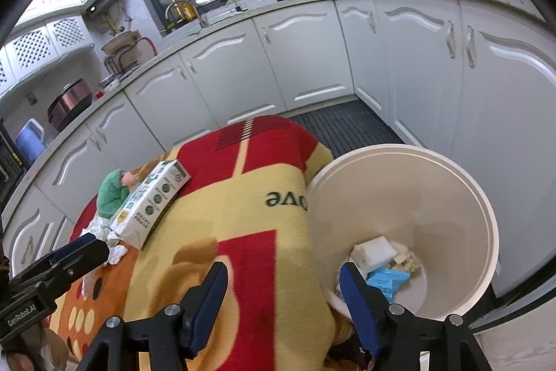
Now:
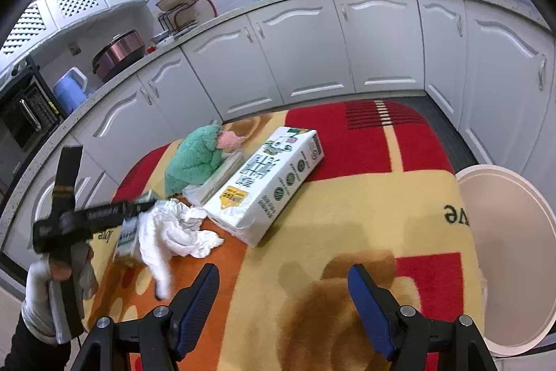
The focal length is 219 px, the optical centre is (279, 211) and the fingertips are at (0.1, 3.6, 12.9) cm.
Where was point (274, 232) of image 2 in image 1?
[152, 238]
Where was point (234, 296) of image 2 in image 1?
[129, 286]
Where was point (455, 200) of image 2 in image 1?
[284, 186]
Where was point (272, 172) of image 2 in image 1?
[144, 195]
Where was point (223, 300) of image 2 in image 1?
[124, 290]
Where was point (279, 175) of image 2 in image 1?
[147, 197]
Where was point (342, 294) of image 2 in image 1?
[181, 273]
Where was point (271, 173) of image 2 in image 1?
[143, 197]
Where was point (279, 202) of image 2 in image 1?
[152, 216]
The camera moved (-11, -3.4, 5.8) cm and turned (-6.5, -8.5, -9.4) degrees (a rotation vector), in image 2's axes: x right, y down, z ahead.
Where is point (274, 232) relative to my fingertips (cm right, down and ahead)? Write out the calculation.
In image 1: (152, 238)
Lens distortion: too large to triangulate
Estimated depth ≈ 18.5 cm
Right of the camera = (x - centre x) · depth / focal length = (274 - 279) · 18.5 / 219 = -0.4 cm
Down from the camera = (y - centre y) · depth / focal length = (232 - 211) · 18.5 / 219 = 1.8 cm
Offset = (right, down, depth) - fingertips = (-0.4, 1.8, 18.5) - (0.1, 3.6, 12.9) = (-0.5, -1.8, 5.6) cm
Would the fingertips close on that exact spot? no
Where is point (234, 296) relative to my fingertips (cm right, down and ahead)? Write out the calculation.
In image 1: (129, 286)
Lens distortion: too large to triangulate
Estimated depth ≈ 16.3 cm
Right of the camera ≈ -3.6 cm
Down from the camera ≈ 6.8 cm
Offset = (right, down, depth) - fingertips = (-3.6, 6.8, 16.3) - (0.1, 3.6, 12.9) = (-3.7, 3.2, 3.4) cm
Would the fingertips close on that exact spot? no
